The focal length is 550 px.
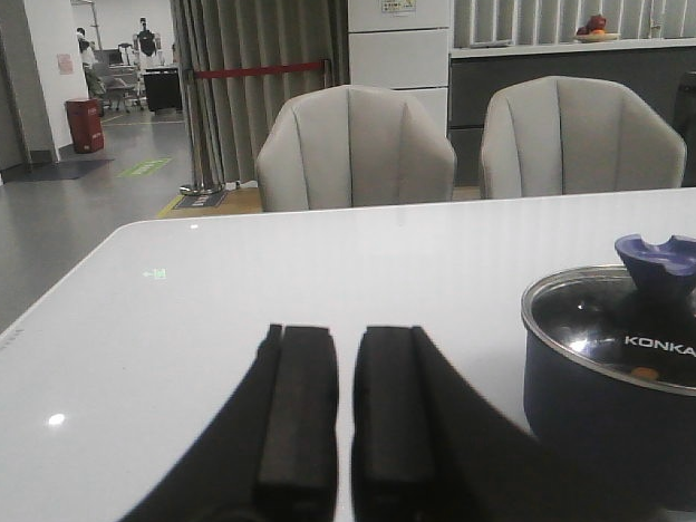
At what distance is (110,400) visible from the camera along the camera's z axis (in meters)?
0.464

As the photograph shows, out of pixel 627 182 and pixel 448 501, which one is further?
pixel 627 182

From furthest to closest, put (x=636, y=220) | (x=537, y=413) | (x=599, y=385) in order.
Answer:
(x=636, y=220) > (x=537, y=413) > (x=599, y=385)

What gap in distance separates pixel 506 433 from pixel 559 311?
33.4 centimetres

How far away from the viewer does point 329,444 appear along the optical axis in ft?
0.271

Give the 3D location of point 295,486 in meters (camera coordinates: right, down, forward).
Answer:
(-0.007, 0.030, 0.075)

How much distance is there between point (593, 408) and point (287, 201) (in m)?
1.060

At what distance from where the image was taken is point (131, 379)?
491 millimetres

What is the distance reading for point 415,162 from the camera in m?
1.322

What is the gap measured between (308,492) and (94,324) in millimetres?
583

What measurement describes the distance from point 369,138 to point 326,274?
0.765m

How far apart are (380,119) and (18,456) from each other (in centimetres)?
111.5

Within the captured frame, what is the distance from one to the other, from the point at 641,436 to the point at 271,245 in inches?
22.16

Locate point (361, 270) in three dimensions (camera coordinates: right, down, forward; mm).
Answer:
(17, 12, 686)

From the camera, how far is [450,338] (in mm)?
521

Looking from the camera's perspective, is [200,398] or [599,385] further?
[200,398]

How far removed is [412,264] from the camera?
0.691 m

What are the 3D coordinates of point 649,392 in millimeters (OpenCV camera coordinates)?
(154, 67, 286)

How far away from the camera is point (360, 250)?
74.6cm

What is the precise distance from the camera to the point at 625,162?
1319 millimetres

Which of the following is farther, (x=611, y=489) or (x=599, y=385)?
(x=599, y=385)

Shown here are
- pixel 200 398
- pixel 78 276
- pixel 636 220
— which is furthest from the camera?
pixel 636 220

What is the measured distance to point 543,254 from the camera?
69.5cm
